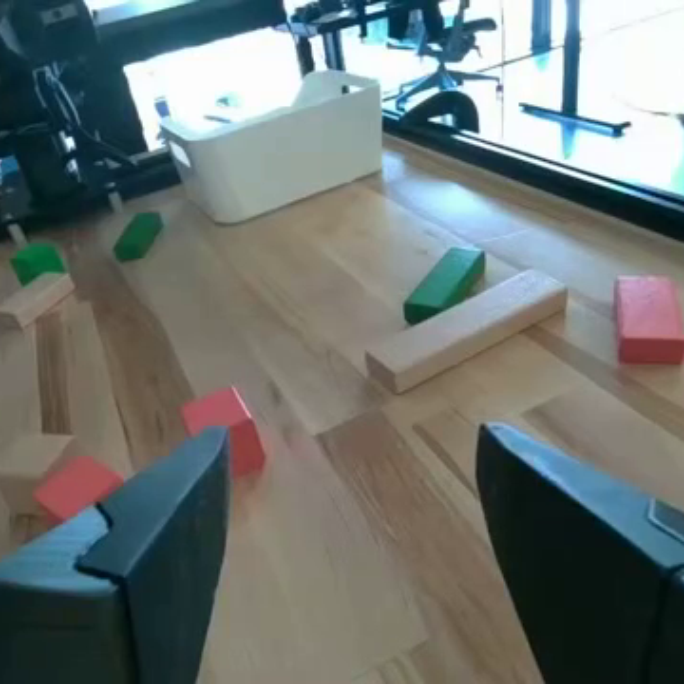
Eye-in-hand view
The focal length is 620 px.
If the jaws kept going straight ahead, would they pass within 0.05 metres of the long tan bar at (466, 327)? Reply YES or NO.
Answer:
NO
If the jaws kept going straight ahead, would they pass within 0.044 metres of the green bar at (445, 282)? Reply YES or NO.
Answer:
NO
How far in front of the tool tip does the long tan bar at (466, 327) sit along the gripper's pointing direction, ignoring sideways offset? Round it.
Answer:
0.22 metres
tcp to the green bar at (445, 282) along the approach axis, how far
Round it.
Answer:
0.27 metres
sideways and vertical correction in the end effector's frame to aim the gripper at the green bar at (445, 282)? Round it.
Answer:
0.08 metres to the right, 0.04 metres down
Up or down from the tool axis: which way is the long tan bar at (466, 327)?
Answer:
down
